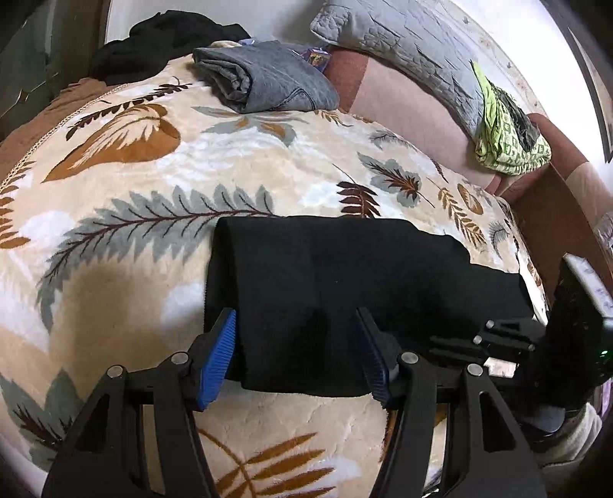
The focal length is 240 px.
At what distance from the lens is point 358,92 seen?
490 mm

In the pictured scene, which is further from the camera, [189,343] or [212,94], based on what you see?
[212,94]

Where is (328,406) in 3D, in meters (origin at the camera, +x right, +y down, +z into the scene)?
(0.023, 0.105, 0.131)

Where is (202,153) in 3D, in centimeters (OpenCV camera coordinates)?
(-9.6, -10.0, 21.6)

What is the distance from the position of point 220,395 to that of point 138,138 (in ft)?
0.778

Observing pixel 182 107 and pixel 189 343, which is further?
pixel 182 107

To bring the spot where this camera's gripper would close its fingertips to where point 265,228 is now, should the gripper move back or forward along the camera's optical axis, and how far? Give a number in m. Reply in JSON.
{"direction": "forward", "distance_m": 0.020}

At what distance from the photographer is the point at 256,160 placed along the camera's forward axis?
0.729 feet

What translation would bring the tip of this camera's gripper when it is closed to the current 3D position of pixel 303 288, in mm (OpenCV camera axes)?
(6, -12, 8)

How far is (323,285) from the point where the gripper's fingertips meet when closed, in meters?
0.026

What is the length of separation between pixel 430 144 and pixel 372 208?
50.5cm

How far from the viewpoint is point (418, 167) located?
1.435 feet

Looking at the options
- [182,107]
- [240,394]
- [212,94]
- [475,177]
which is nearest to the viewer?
[240,394]

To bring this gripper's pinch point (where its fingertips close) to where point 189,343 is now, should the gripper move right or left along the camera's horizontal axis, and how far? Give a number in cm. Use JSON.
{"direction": "left", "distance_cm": 6.3}

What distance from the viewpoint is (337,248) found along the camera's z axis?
0.161 m

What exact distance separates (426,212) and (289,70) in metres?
0.362

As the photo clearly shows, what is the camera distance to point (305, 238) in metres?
0.156

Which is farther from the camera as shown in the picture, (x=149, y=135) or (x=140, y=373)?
(x=149, y=135)

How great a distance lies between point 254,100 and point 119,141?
0.654 feet

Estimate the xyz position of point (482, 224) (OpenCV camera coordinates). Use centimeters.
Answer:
(47.3, -6.3, 45.0)

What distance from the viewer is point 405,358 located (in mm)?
73

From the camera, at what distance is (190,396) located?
0.194ft

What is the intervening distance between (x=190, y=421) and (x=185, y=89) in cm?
42.8

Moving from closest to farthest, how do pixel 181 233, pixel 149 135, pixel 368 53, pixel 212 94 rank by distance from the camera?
pixel 181 233, pixel 149 135, pixel 212 94, pixel 368 53

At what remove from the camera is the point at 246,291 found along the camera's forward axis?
125 millimetres

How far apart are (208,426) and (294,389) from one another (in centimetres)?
5.7

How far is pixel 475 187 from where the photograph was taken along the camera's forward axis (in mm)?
636
